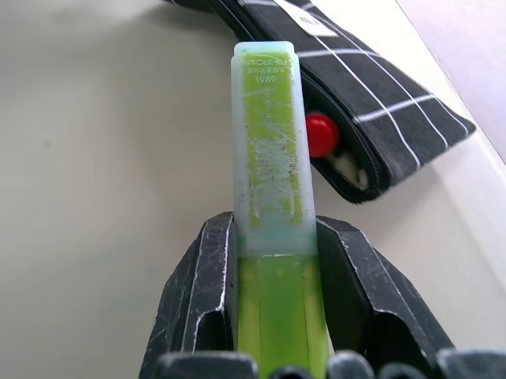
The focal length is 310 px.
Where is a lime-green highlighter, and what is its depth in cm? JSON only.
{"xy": [281, 316], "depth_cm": 8.1}
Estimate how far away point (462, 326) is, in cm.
15.6
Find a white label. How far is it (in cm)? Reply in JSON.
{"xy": [304, 20], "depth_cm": 17.3}
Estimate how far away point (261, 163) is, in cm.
9.6
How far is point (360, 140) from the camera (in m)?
0.137
